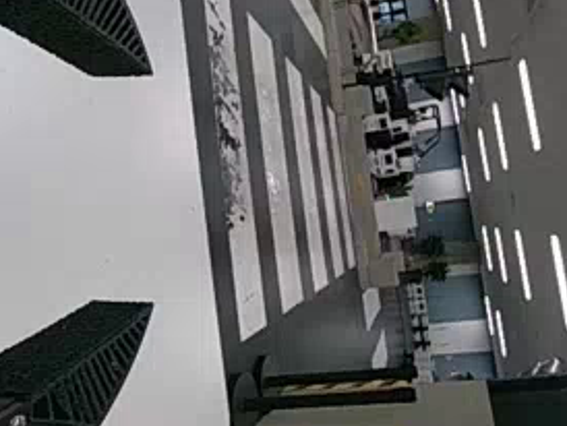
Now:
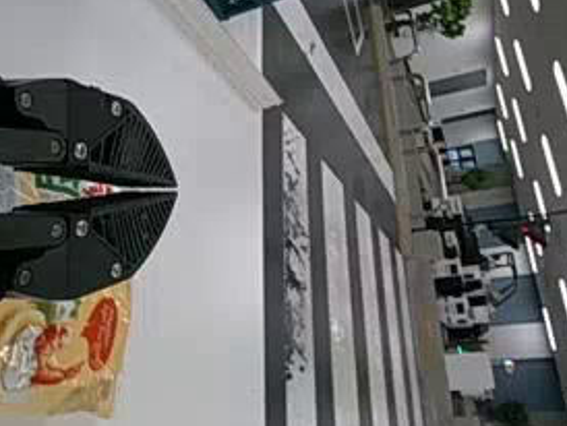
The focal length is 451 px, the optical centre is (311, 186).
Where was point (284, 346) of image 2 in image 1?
[223, 199]
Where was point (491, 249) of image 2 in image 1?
[418, 102]
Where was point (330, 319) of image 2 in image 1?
[266, 173]
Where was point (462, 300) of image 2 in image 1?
[390, 152]
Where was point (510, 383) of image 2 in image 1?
[430, 221]
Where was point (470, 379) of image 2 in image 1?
[396, 221]
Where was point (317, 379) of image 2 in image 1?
[257, 227]
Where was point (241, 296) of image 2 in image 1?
[172, 127]
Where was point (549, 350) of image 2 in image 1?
[465, 192]
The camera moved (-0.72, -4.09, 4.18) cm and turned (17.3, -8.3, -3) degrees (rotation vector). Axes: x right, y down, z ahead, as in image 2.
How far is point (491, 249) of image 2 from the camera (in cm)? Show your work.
Same point in image 1: (418, 102)
Lens distortion: small
Without the rotation = (418, 102) rotated by (-17.3, 8.3, 3) degrees = (490, 247)
Shift in y = 247 - 249 = -2 px, too small to triangulate
Estimated depth ≈ 1146.5 cm
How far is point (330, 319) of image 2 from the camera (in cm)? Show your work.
Same point in image 1: (266, 173)
Lens distortion: small
Without the rotation = (266, 173) rotated by (-17.3, 8.3, 3) degrees = (329, 312)
Shift in y = 312 - 319 = -7 px, too small to triangulate
Estimated depth ≈ 307.0 cm
